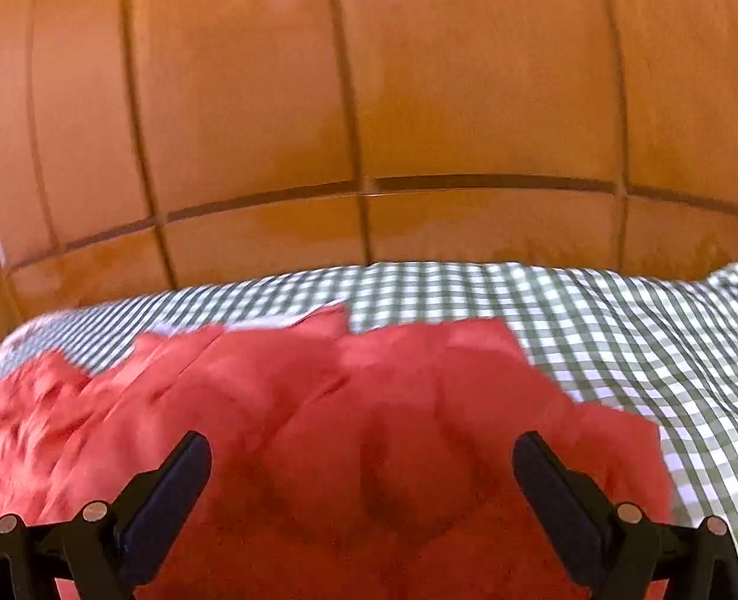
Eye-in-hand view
sensor-to-orange wooden wardrobe at 360,82 distance (m): 0.457
viewer distance to the point at 448,73 (m): 0.434
the point at 642,328 distance to camera (m): 0.349
the point at 466,149 depth value (m): 0.483
